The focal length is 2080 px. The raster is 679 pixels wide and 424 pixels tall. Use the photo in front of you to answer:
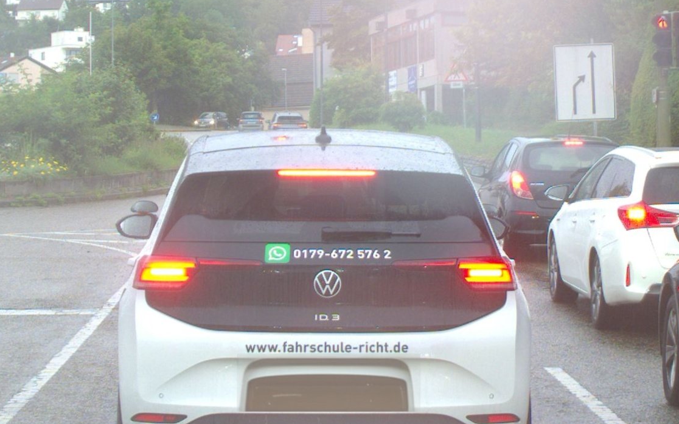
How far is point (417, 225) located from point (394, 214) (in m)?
0.12

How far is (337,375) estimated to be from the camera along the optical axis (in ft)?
27.2

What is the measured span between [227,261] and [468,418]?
115 centimetres

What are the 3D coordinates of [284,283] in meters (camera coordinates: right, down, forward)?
(-0.22, 0.28, 8.35)

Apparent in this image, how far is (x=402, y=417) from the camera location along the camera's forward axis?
8.30 m

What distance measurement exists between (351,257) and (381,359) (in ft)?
1.44

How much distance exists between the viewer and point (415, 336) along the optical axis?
8.35 metres

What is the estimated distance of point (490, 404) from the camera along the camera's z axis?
8.36 meters

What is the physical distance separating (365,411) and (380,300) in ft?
1.45

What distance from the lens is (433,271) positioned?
841 centimetres

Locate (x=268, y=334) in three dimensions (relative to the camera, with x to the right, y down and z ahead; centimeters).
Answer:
(-28, 49, 836)

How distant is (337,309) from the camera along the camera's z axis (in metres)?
8.29

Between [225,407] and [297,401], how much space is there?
0.29m

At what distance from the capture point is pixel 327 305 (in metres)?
8.36

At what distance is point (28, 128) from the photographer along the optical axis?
4058 cm

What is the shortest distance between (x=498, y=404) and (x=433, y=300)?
490mm

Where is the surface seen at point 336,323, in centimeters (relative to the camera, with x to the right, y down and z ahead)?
(-1, 44, 831)

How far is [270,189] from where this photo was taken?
849 centimetres
